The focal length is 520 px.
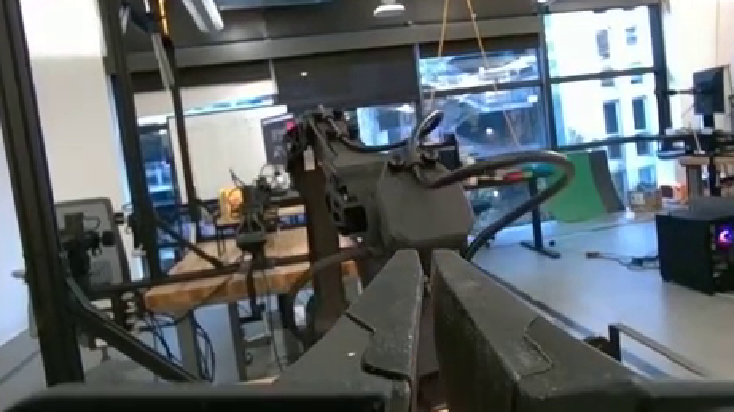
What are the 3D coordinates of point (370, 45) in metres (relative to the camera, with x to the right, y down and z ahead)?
(0.032, -1.459, 4.733)

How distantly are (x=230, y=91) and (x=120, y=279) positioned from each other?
2.963 metres

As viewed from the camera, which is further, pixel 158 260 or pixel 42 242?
pixel 158 260

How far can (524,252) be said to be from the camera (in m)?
4.807

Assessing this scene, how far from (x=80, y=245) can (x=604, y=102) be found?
183.97 inches

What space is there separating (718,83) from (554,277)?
6.020 ft

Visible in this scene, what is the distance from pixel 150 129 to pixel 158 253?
2.177m

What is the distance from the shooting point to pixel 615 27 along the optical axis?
16.207 ft

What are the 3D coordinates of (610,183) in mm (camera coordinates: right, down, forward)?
(2330, -214, 4933)

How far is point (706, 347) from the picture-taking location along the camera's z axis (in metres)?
2.567

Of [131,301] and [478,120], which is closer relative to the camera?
[131,301]

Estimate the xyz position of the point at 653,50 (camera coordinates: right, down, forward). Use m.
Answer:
(2.810, -1.529, 4.987)

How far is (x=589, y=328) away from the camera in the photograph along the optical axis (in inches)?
118.00

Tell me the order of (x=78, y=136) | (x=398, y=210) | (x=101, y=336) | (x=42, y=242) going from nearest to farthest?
(x=398, y=210), (x=42, y=242), (x=101, y=336), (x=78, y=136)

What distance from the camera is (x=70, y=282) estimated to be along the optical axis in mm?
737

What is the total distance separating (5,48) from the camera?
2.189 ft

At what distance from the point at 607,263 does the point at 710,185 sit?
3.196ft

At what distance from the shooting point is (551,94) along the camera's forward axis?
194.02 inches

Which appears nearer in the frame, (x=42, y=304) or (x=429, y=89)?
(x=42, y=304)

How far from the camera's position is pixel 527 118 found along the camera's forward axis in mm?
4944

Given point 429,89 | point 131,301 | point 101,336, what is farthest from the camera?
point 429,89

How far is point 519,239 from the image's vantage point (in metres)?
5.106

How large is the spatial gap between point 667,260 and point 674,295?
36.7cm
